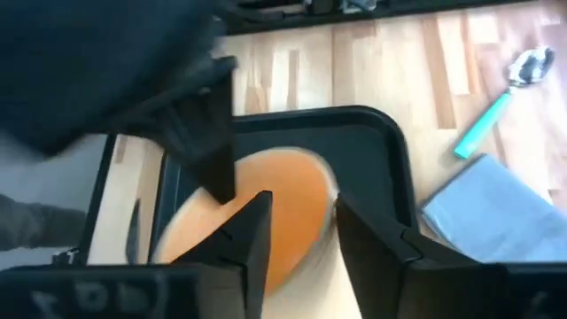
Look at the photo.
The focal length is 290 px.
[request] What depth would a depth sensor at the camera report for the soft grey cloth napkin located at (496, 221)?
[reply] Approximately 33.9 cm
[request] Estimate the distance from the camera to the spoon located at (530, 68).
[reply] Approximately 39.4 cm
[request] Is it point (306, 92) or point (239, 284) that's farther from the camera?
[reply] Point (306, 92)
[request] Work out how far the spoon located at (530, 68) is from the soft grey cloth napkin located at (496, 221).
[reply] Approximately 22.4 cm
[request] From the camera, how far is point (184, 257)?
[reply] Approximately 6.3 cm
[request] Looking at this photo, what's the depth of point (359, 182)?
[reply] Approximately 39.6 cm
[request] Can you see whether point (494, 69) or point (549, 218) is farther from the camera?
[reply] Point (494, 69)
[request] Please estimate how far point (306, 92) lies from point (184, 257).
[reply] Approximately 42.4 cm
